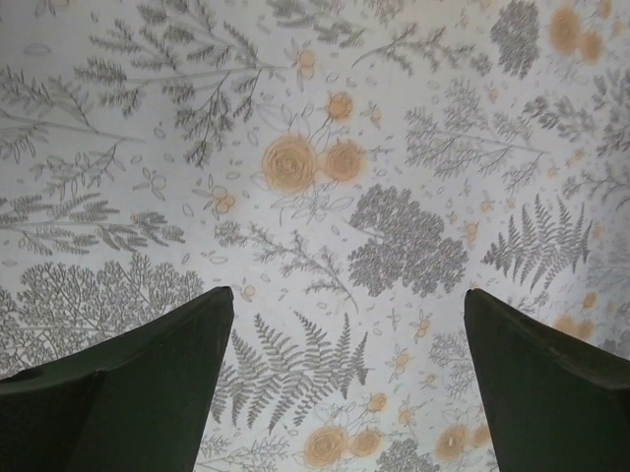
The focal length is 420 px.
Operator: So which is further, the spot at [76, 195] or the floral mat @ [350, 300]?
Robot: The floral mat @ [350, 300]
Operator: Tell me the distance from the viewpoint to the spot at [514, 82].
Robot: 0.354 meters
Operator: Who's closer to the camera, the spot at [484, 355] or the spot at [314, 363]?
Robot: The spot at [484, 355]
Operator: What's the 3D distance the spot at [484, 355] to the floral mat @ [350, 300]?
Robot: 0.217 meters
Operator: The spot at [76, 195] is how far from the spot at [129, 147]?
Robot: 0.040 meters
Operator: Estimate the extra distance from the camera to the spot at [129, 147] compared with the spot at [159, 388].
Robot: 0.163 meters
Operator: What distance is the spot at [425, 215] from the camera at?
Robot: 0.347 meters
